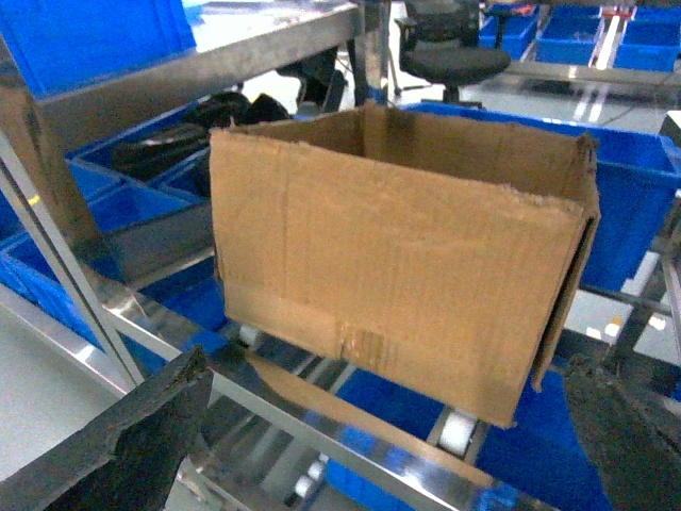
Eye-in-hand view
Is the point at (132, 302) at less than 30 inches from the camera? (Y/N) Y
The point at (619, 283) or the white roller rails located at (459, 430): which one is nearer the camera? the white roller rails located at (459, 430)
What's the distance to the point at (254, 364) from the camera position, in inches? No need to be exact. roughly 17 inches
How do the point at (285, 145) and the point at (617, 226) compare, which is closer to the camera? the point at (285, 145)
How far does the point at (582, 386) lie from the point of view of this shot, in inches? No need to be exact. roughly 4 inches
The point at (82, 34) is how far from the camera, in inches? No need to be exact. roughly 21 inches
